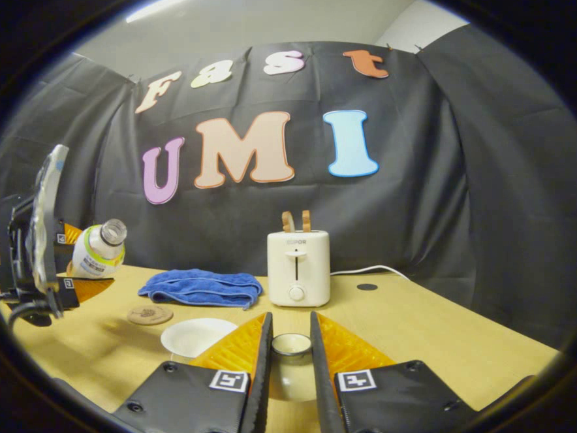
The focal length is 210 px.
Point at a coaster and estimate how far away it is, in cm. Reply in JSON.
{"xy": [150, 314], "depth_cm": 32.9}
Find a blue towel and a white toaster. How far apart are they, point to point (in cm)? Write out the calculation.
Blue towel: at (190, 286), depth ≈ 47.3 cm
White toaster: at (297, 249), depth ≈ 43.3 cm
Gap across the image ≈ 29.8 cm
Depth gap = 47.3 - 43.3 = 4.0 cm
Total distance = √(gap across the image² + depth gap²) = √(29.8² + 4.0²) = 30.1 cm
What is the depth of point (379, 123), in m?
0.74
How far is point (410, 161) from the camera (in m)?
0.71
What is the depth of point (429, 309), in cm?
35.3
